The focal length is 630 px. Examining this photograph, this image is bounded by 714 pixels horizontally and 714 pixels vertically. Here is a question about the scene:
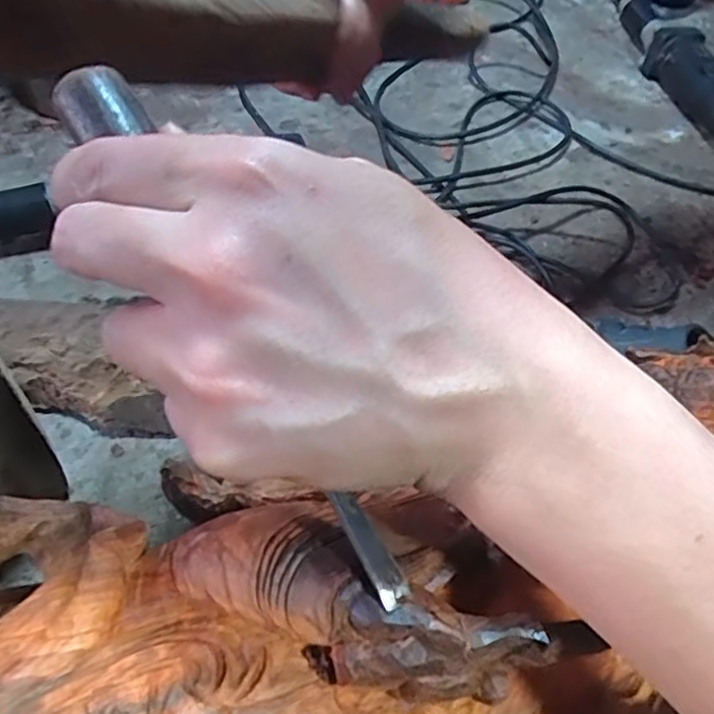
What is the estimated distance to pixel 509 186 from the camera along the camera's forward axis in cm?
70.4

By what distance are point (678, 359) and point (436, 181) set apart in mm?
401

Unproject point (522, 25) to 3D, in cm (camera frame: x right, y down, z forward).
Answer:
(24.7, -49.6, 91.7)

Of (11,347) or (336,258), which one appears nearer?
(336,258)

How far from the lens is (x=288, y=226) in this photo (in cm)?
13.0

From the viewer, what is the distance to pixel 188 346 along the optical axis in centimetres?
13.3

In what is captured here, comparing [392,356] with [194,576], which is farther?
[194,576]

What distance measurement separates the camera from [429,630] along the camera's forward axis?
0.15 meters

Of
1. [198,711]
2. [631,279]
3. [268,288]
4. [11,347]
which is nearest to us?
[268,288]

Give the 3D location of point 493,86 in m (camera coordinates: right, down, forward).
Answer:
(0.179, -0.354, 0.805)

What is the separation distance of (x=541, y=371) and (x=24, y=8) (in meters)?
0.18

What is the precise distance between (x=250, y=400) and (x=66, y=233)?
0.207ft

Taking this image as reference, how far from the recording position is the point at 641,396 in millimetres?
143

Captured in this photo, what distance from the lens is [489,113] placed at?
2.553 feet

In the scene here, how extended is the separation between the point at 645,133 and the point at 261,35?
683 millimetres

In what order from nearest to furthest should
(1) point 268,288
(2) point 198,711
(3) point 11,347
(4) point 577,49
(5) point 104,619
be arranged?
(1) point 268,288 → (2) point 198,711 → (5) point 104,619 → (3) point 11,347 → (4) point 577,49

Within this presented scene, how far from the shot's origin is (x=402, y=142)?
0.73 meters

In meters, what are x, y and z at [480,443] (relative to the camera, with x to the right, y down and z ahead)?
(0.028, 0.020, 0.145)

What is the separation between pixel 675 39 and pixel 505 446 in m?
0.90

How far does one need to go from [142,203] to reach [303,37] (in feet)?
0.58

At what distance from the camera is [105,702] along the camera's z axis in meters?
0.15

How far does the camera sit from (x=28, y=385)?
0.48m

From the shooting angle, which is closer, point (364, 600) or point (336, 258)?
point (336, 258)
